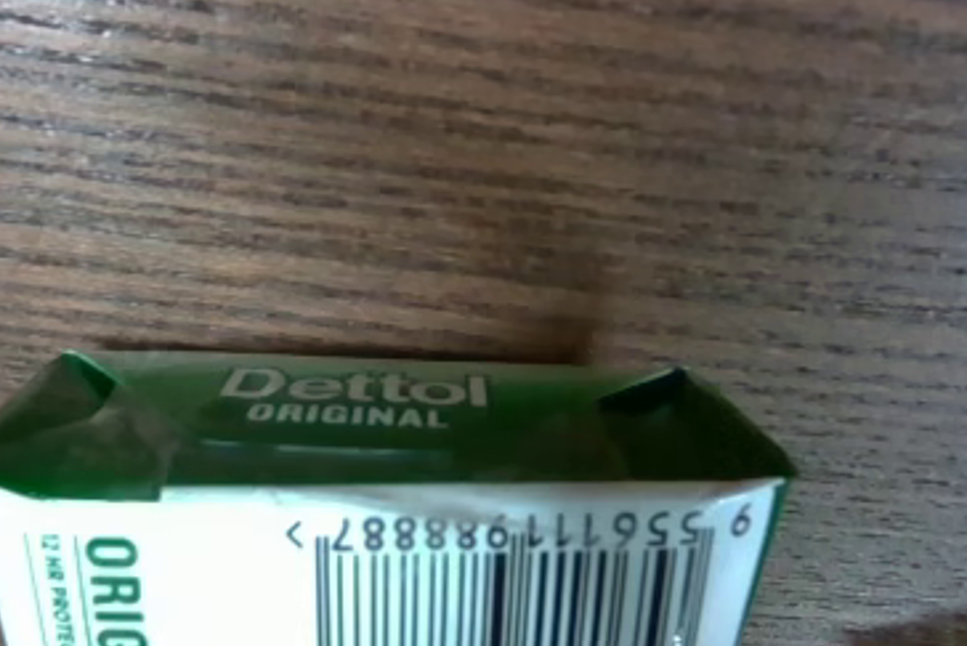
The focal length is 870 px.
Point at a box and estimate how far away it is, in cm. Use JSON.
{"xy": [375, 575], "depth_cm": 5.2}
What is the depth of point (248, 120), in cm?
7.2
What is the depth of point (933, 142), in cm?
7.3
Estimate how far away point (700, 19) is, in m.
0.069
